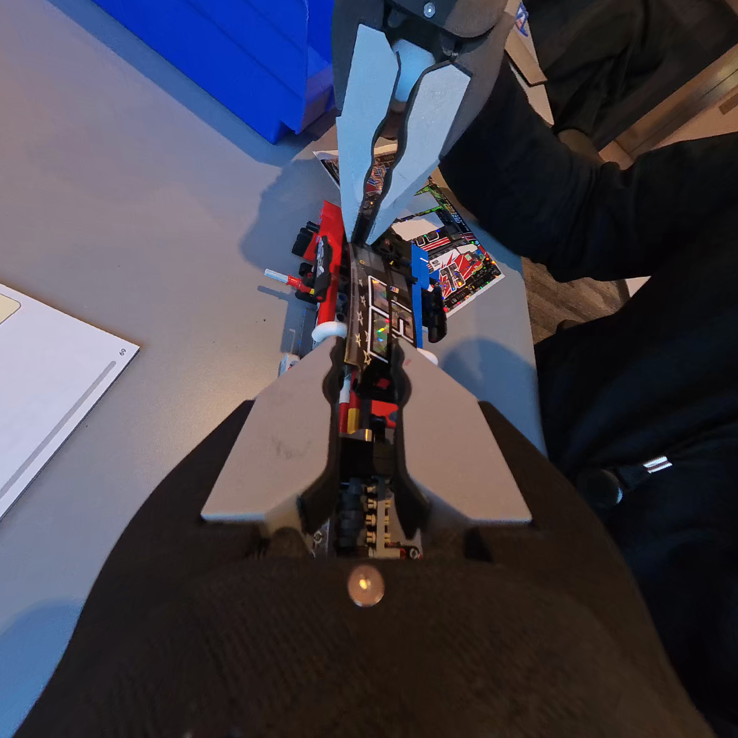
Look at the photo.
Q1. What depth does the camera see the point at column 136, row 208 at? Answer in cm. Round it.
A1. 19 cm

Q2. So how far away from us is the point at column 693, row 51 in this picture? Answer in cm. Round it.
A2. 79 cm

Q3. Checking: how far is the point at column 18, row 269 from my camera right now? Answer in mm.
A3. 154 mm

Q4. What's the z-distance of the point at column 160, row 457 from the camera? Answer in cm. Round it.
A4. 16 cm

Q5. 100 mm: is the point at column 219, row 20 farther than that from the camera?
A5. Yes

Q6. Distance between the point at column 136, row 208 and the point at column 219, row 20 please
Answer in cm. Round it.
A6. 14 cm

